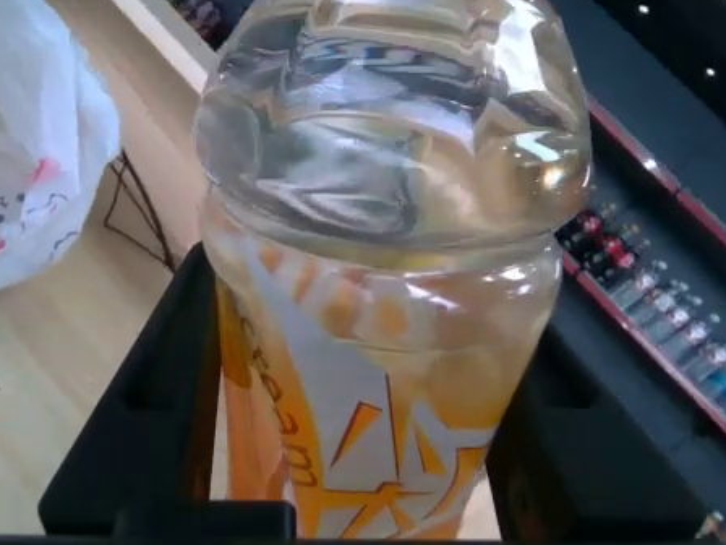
The spot at (41, 141) is it farther from camera than the spot at (670, 427)?
=> No.
Is the spot at (681, 261) more distant from the camera than 400 centimetres?
=> No.
Give the 3D distance separating the spot at (670, 427) and the spot at (41, 141). Measure in cm. No need to be exact.
=> 193
What's nearer the camera in this picture, the spot at (676, 188) or the spot at (76, 145)?
=> spot at (76, 145)
How far into the scene is the spot at (718, 266), counting from the camera? Measure in cm. No need to be exact.
=> 184
Find the distance between the spot at (687, 90) and the camera. Measure in cm. No need to be exact.
=> 193
